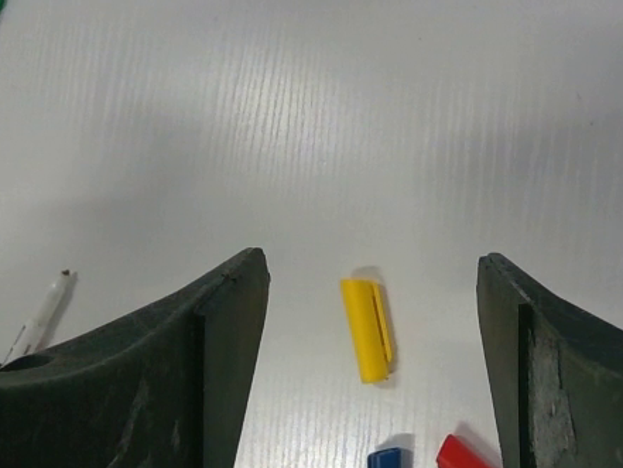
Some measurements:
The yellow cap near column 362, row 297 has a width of 14 millimeters.
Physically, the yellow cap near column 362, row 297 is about 40 millimeters in length.
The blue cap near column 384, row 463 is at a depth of 210 millimeters.
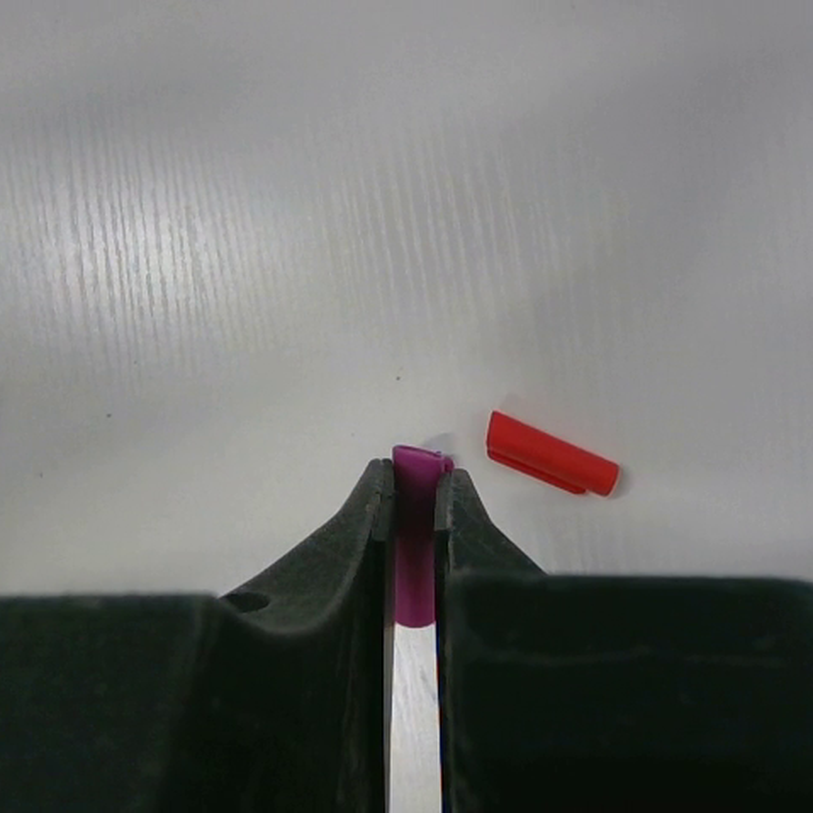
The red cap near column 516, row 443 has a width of 13 millimeters.
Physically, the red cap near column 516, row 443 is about 41 millimeters in length.
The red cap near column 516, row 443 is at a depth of 200 millimeters.
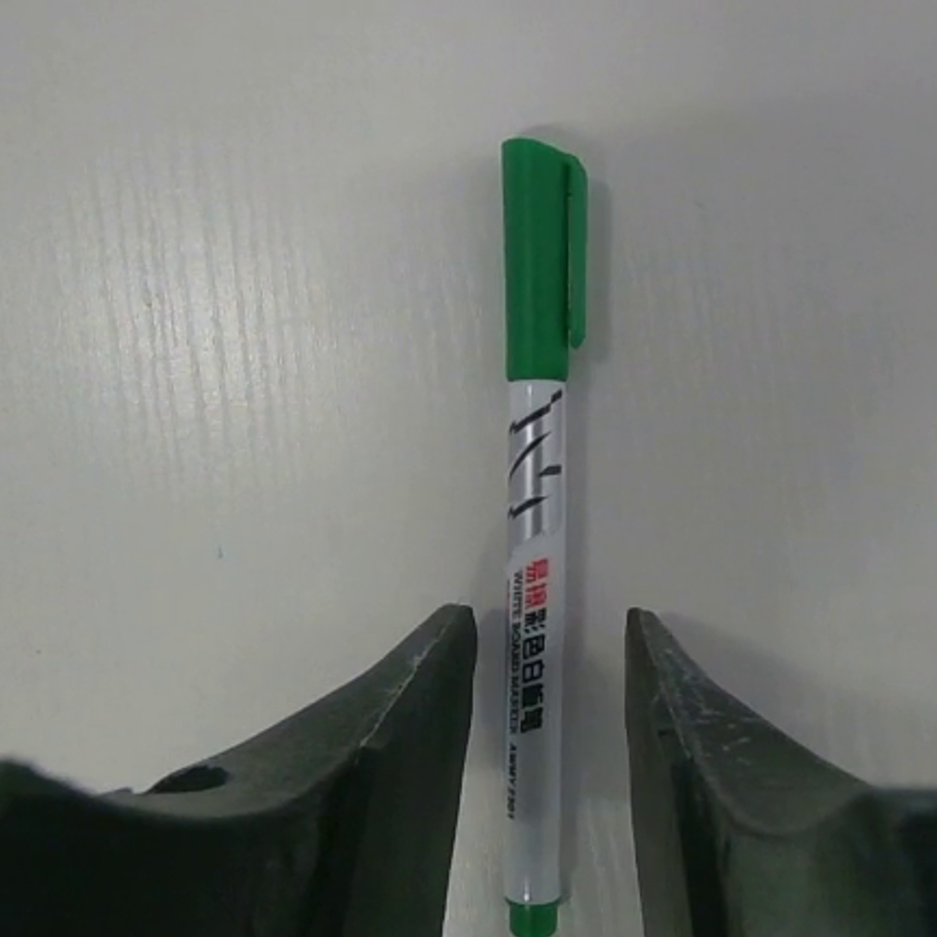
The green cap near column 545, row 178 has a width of 14 millimeters.
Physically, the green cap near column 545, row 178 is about 40 millimeters in length.
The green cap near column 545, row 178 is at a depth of 145 millimeters.
